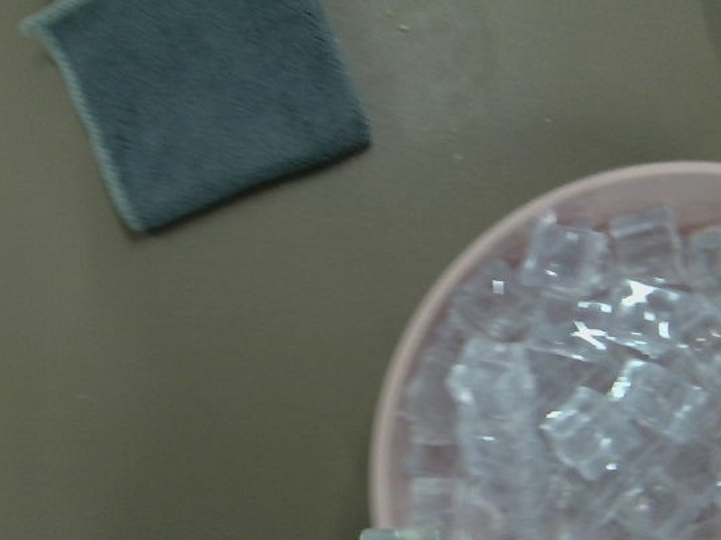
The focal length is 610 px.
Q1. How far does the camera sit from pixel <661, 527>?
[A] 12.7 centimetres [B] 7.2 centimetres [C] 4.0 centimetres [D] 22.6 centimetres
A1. [D]

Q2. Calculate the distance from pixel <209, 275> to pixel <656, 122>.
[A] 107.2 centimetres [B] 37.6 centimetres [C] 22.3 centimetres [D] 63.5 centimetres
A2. [C]

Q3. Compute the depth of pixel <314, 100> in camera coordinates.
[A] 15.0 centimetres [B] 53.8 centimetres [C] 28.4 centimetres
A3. [C]

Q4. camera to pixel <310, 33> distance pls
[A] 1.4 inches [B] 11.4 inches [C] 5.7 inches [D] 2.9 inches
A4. [B]

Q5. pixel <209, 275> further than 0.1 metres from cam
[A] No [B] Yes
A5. [B]

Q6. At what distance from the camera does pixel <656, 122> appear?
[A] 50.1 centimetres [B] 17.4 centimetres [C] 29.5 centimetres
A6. [C]

